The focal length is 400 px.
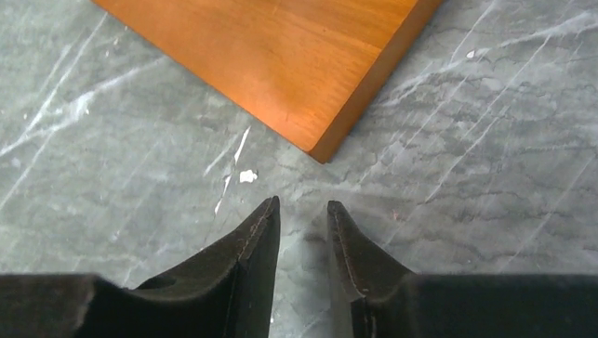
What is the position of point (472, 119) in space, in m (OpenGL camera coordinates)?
(0.065, 0.019, -0.148)

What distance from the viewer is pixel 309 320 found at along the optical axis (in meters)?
0.155

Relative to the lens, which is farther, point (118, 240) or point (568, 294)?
point (118, 240)

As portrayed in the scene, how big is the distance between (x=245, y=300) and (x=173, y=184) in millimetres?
125

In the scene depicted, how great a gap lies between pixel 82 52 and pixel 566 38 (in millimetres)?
252

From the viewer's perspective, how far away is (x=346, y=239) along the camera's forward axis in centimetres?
10.2

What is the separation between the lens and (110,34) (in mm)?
239

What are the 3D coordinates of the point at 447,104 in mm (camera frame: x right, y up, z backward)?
(58, 25, -153)

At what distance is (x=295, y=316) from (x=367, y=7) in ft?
0.403

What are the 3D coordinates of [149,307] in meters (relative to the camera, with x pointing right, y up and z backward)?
(-0.015, -0.014, -0.043)

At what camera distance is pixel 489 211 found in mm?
138

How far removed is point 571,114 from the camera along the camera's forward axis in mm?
135

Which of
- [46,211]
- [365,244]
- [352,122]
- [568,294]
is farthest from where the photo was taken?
[46,211]

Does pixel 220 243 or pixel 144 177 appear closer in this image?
pixel 220 243

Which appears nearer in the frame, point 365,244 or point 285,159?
point 365,244

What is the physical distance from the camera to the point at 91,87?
0.769 feet

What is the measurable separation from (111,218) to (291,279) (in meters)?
0.102

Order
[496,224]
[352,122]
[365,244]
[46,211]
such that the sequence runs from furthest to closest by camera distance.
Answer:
[46,211] → [352,122] → [496,224] → [365,244]

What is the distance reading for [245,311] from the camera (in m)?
0.080

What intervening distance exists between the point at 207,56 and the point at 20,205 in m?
0.147

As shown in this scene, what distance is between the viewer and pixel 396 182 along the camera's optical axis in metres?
0.154

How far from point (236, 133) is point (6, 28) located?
21.3 cm

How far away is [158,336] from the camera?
4.6cm
